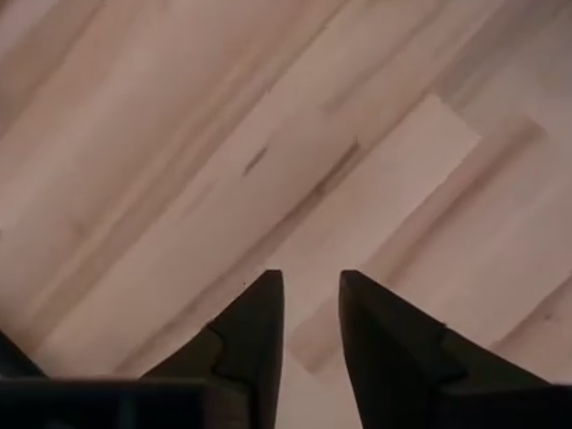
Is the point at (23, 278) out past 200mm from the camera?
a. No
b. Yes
b
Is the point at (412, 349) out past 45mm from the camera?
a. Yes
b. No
a
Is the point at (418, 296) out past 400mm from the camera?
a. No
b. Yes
a
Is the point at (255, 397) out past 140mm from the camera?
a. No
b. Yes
a
